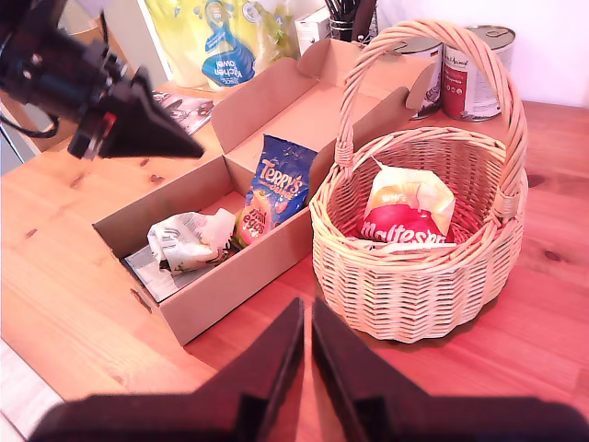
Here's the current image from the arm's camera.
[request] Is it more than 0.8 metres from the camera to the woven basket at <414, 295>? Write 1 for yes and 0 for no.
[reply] 0
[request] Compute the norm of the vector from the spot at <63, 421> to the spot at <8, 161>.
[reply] ~1.068 metres
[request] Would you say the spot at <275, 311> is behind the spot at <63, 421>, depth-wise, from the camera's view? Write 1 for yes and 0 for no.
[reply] 1
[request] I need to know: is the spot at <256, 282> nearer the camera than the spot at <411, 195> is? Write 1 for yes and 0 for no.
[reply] 0
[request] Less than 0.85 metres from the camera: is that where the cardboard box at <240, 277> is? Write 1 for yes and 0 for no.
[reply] 1
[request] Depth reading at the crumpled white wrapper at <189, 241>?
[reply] ~0.493 metres
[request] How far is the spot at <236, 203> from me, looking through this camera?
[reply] ~0.619 metres
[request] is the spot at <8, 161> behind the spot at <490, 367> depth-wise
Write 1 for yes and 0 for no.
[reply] 1
